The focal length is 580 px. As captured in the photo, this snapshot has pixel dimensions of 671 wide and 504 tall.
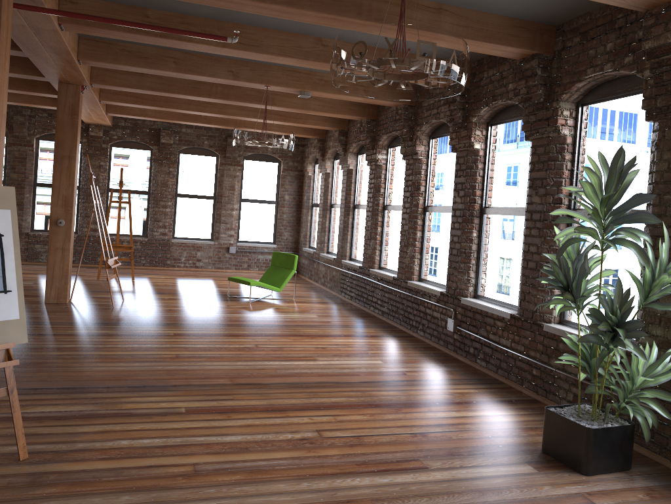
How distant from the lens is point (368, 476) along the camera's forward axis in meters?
3.45

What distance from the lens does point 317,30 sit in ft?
19.4

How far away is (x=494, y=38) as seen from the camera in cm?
510

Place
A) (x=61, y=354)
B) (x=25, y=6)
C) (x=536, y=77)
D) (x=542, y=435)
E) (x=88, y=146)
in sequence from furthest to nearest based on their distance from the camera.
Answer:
1. (x=88, y=146)
2. (x=61, y=354)
3. (x=536, y=77)
4. (x=25, y=6)
5. (x=542, y=435)

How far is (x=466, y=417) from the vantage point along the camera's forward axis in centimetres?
464

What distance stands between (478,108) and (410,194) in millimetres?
1954

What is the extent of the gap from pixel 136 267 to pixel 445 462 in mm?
10658

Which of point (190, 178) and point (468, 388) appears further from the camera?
point (190, 178)

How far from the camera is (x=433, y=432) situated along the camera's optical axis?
167 inches

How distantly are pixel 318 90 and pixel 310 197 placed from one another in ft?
20.1

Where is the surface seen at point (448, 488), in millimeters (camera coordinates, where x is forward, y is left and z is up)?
(3370, -656, -1527)

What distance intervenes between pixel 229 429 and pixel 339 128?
758cm

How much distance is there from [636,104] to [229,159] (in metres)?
10.2

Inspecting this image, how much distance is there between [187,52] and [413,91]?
4.27m

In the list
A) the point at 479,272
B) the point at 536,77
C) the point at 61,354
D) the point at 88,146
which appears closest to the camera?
the point at 536,77

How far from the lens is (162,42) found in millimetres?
5826

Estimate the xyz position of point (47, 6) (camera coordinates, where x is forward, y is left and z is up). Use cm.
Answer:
(487, 242, 184)

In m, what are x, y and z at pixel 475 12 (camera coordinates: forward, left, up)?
(5.04, -1.21, 1.84)

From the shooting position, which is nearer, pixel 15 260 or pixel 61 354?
pixel 15 260

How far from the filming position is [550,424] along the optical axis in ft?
13.0

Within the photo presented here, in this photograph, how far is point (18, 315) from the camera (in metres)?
3.45

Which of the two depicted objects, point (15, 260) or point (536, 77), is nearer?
point (15, 260)

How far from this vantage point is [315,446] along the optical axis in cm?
384
